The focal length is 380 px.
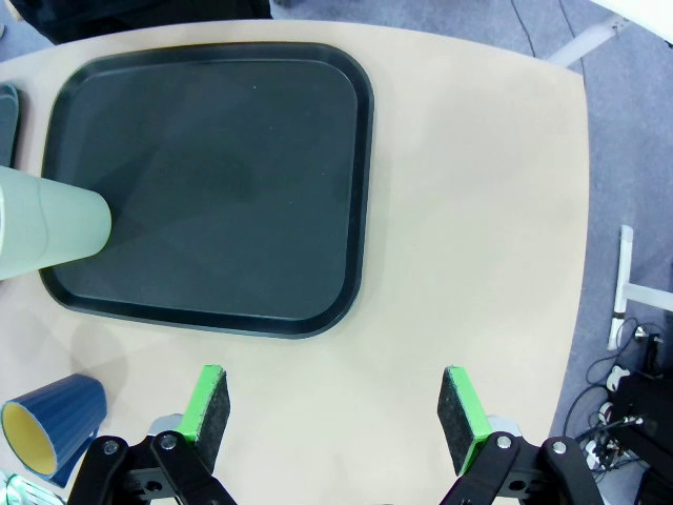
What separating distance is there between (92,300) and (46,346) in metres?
0.10

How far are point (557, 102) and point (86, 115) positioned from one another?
498 mm

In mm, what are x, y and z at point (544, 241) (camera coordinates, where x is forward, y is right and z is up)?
(341, 207, 22)

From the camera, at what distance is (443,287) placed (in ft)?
1.13

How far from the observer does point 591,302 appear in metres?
1.20

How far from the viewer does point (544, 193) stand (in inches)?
13.25

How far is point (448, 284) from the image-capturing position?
344mm

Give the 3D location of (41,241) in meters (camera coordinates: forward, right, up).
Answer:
(0.214, -0.212, 0.016)

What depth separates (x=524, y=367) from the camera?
0.35 m

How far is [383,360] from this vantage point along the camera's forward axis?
1.146 feet

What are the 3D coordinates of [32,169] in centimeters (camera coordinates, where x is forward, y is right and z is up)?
(32.6, -35.1, 10.7)

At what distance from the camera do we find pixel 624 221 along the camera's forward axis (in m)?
1.17

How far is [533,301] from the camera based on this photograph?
0.35m

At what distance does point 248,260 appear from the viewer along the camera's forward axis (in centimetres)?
33.5

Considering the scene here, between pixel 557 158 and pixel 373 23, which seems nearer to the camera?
pixel 557 158

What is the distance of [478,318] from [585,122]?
9.63 inches

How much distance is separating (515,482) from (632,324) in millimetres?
1618

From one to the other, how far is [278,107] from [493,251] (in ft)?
0.79

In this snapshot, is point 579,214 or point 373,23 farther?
point 373,23

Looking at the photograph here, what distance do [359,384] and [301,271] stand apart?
121 millimetres
